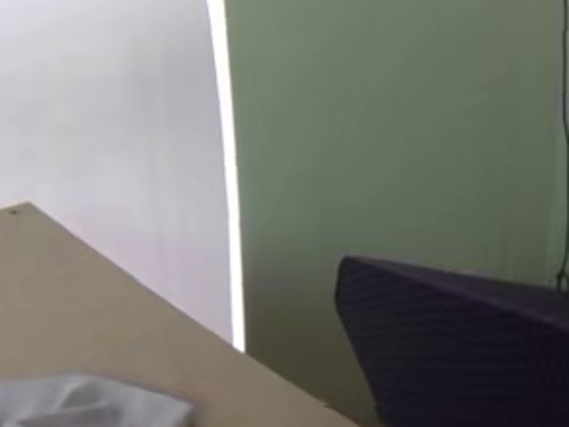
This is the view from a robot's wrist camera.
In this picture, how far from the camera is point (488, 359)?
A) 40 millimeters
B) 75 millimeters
B

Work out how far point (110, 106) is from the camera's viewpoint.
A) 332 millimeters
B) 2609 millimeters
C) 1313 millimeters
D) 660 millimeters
D

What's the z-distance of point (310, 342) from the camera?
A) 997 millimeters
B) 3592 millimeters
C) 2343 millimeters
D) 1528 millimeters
A

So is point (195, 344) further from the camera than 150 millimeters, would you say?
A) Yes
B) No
A

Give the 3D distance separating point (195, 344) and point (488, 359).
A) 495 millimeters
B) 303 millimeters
B

